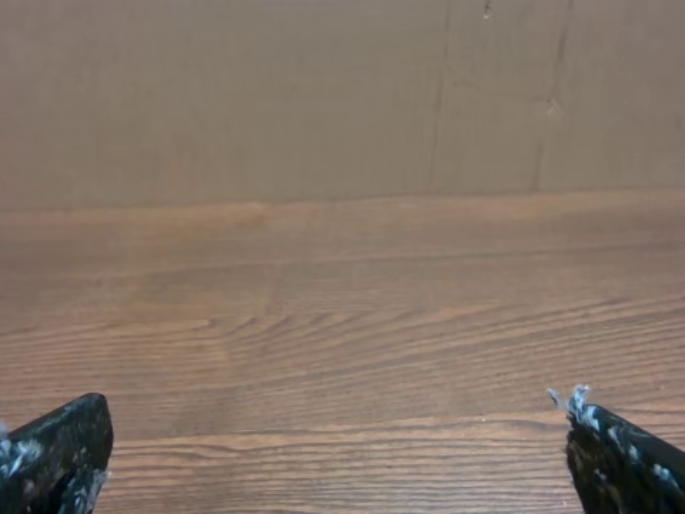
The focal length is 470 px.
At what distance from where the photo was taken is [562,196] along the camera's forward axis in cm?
62.1

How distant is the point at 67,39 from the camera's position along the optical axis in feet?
1.71

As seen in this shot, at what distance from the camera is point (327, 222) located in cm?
56.3

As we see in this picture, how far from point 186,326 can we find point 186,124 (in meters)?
0.29

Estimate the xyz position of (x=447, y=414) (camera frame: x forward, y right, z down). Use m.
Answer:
(0.307, 0.070, 0.105)

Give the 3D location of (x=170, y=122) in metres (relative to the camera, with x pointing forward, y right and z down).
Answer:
(0.568, -0.210, -0.165)

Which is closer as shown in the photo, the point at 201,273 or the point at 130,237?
the point at 201,273

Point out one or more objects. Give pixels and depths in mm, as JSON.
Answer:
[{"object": "plain brown wall", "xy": [177, 99], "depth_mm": 556}]

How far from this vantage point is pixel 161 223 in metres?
0.57

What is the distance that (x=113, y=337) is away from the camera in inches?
15.06

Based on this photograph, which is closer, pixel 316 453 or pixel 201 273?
pixel 316 453

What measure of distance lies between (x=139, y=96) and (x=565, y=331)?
1.722ft

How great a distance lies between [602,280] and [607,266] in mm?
29

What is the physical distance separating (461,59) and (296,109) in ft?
0.68

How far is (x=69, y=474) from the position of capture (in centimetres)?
8.2

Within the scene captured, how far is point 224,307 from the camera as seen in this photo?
0.41m

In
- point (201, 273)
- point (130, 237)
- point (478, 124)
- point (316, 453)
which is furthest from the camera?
point (478, 124)

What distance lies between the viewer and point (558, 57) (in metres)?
0.56
